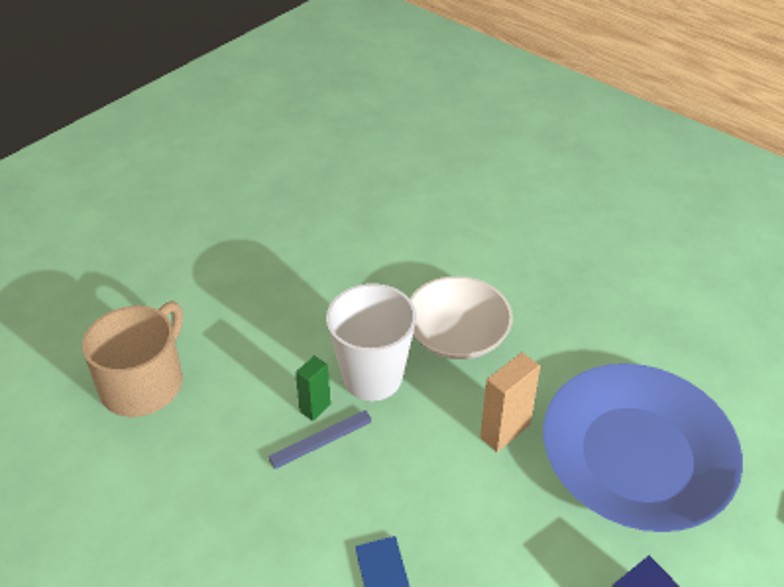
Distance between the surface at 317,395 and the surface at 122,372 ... 6.5 in
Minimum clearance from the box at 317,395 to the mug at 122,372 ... 4.5 in
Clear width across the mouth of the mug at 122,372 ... 2.8 in
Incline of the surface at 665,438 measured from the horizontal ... 0°
